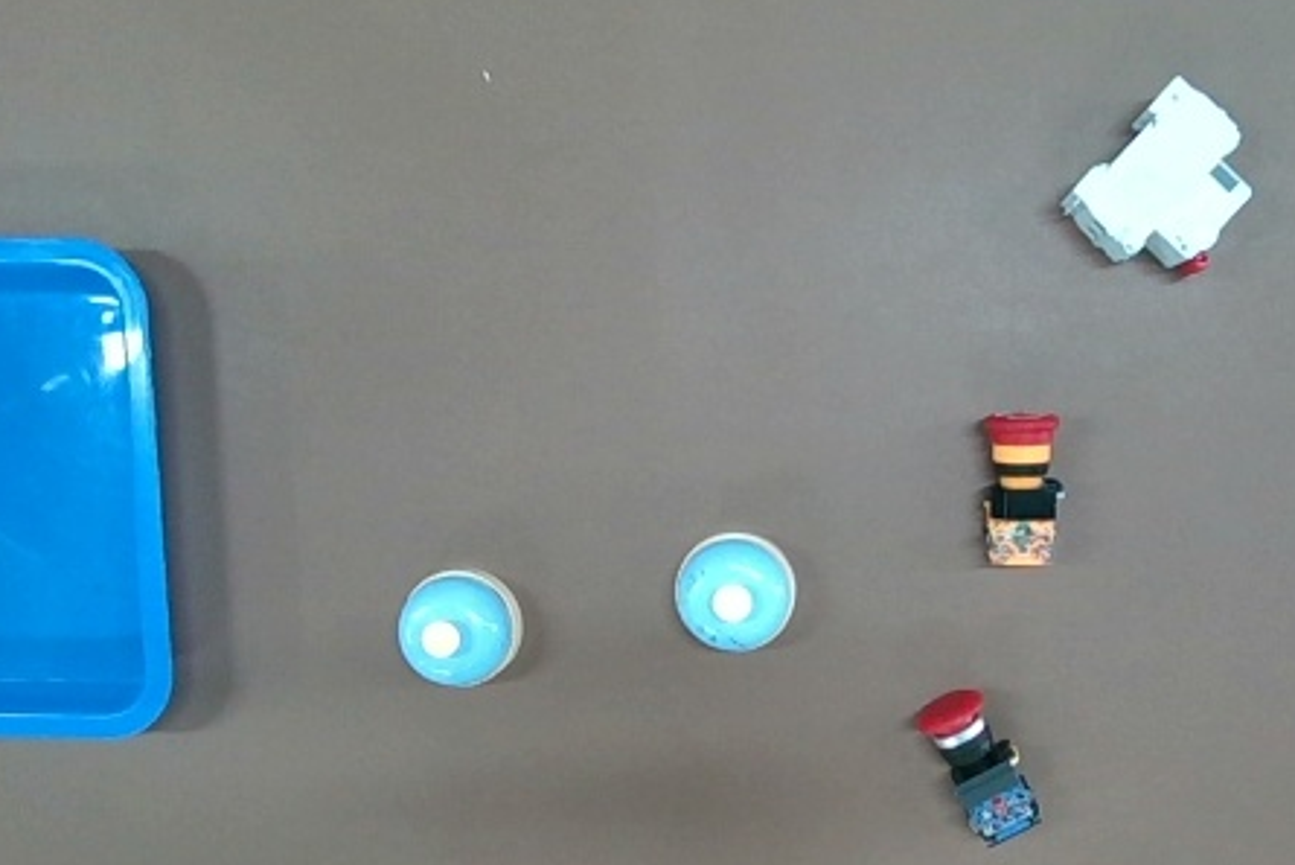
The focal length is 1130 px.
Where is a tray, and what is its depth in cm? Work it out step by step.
Pixel: (18, 595)
Edges: (18, 240), (18, 735)
Apparent span = 735 - 240 = 495 px
Real span ≈ 26.3 cm
Depth = focal length · real span / apparent span = 1130 · 26.3 / 495 = 60.0 cm
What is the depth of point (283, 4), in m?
0.58
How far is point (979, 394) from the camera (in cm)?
59.5
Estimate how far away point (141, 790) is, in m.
0.64
